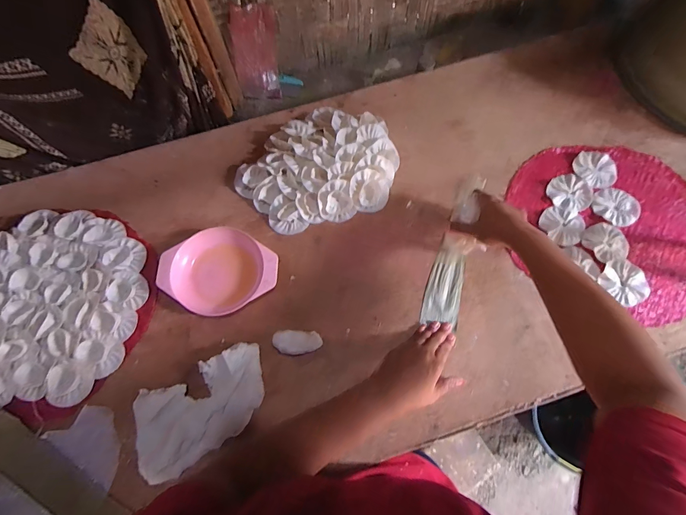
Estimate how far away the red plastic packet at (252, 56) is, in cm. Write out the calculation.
Opposite edges: (251, 3), (257, 98)
Actual span ≈ 20.3 cm
Apparent span = √((257 - 251)² + (98 - 3)²) = 95 px
Focal length ≈ 350 px
Distance = focal length · actual span / apparent span = 350 · 20.3 / 95 = 74.8 cm
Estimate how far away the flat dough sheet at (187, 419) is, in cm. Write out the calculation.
Opposite edges: (135, 445), (263, 383)
Actual span ≈ 20.3 cm
Apparent span = √((263 - 135)² + (445 - 383)²) = 142 px
Distance = focal length · actual span / apparent span = 350 · 20.3 / 142 = 50.0 cm
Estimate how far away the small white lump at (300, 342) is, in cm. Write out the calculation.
Opposite edges: (271, 341), (323, 344)
Actual span ≈ 8.0 cm
Apparent span = √((323 - 271)² + (344 - 341)²) = 52 px
Distance = focal length · actual span / apparent span = 350 · 8.0 / 52 = 53.8 cm
